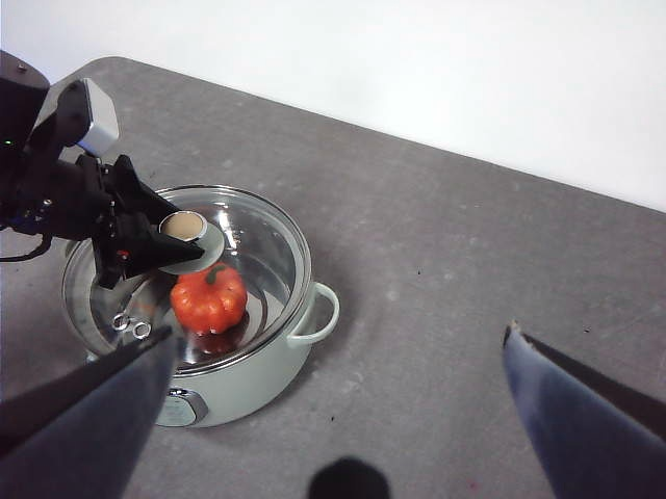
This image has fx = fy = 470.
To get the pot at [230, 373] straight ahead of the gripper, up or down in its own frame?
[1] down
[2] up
[1] down
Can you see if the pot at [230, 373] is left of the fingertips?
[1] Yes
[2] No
[1] Yes
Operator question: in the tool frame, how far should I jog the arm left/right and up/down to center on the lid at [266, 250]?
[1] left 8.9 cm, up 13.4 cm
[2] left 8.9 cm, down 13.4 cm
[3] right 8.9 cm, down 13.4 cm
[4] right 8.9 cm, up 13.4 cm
[2] left 8.9 cm, down 13.4 cm
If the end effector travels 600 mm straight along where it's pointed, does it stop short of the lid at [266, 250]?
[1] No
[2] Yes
[1] No
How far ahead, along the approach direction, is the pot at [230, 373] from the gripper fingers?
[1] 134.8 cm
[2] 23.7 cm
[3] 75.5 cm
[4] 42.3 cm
[2] 23.7 cm
